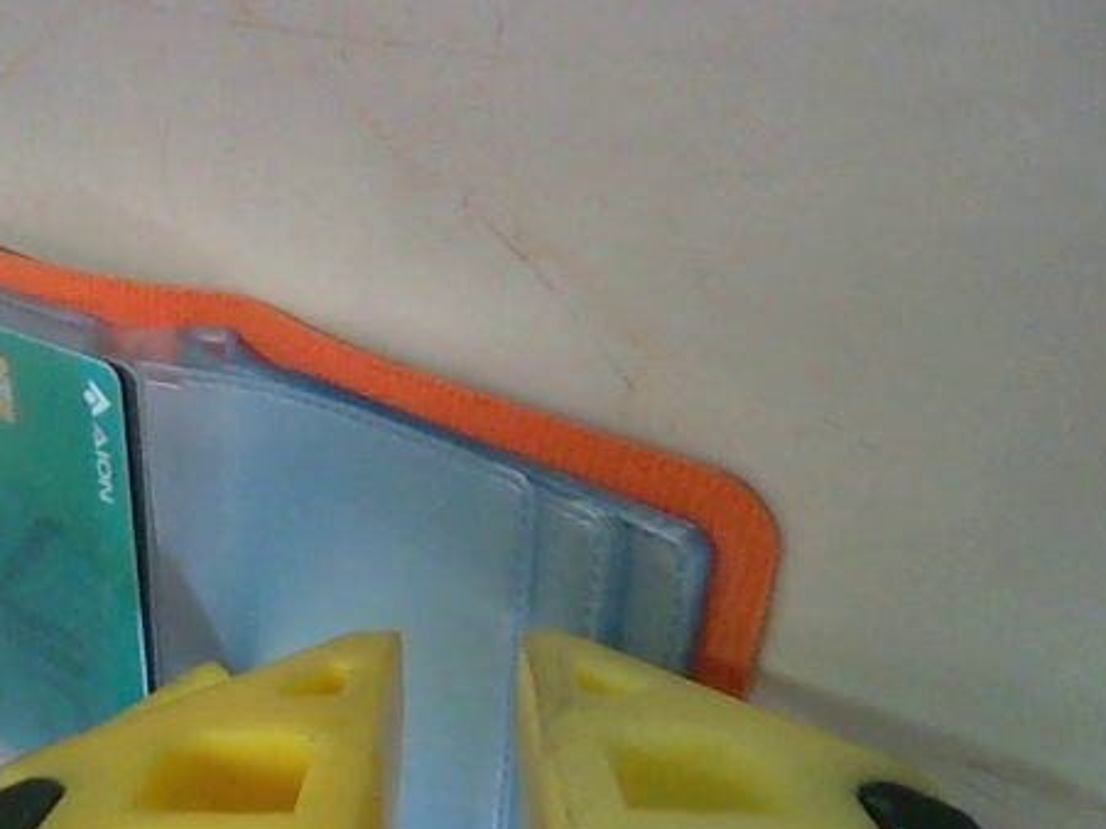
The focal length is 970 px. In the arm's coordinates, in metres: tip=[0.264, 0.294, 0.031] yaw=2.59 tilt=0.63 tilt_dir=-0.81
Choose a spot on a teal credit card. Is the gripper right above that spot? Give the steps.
Teal credit card: pixel (6, 450)
Going straight down, the gripper lands at: (525, 619)
Offset right in the image ≈ -0.087 m
Offset up in the image ≈ 0.000 m
Image right, in the arm's axes = (cos(yaw), sin(yaw)) = (cos(2.59), sin(2.59)) = (-0.852, 0.524)
Image up, in the arm's axes = (-sin(yaw), cos(yaw)) = (-0.524, -0.852)
Move = offset right × image right + offset up × image up = -0.087 × (-0.852, 0.524) + 0.000 × (-0.524, -0.852) = (0.074, -0.046) m
Target = tip + move = (0.264, 0.294) + (0.074, -0.046) = (0.338, 0.248) m
Distance to move = √(0.074² + (-0.046)²) = 0.087 m
Lined up (within 0.02 m)? 0.087 ≥ 0.02, so no
